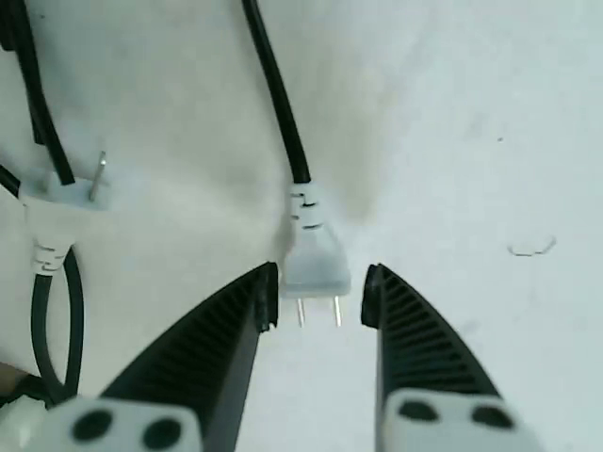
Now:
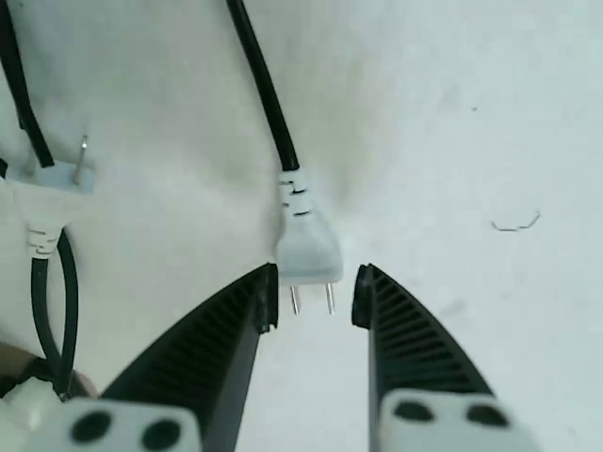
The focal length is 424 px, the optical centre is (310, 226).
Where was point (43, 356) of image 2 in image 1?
[37, 373]
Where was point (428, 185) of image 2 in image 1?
[445, 209]
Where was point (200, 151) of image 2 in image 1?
[218, 170]
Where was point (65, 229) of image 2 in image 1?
[73, 247]
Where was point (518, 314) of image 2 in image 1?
[525, 336]
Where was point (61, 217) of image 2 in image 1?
[73, 233]
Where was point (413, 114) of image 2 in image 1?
[434, 140]
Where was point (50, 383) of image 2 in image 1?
[42, 402]
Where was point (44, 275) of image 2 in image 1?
[46, 291]
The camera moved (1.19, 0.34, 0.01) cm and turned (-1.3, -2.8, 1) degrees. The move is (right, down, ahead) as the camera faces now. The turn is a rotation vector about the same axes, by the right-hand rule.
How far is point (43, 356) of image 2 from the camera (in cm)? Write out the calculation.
Match in image 1: (37, 373)
Lens distortion: small
Without the rotation = (37, 373) rotated by (1.3, 2.8, -1) degrees = (70, 363)
Shift in x = 70 − 43 = 27 px
Pixels from centre = 70 − 310 = -240 px
Depth = (focal length × move right − pixels from centre × move ahead) / shift = (424 × 1.19 − (-240) × 0.01) / 27 = (504.56 − (-2.4)) / 27 = 506.96 / 27 = 18.8 cm
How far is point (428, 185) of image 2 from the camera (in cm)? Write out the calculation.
Match in image 1: (445, 209)
Lens distortion: small
Without the rotation = (445, 209) rotated by (1.3, 2.8, -1) degrees = (468, 196)
Shift in x = 468 − 428 = 40 px
Pixels from centre = 468 − 310 = 158 px
Depth = (focal length × move right − pixels from centre × move ahead) / shift = (424 × 1.19 − 158 × 0.01) / 40 = (504.56 − 1.58) / 40 = 502.98 / 40 = 12.6 cm
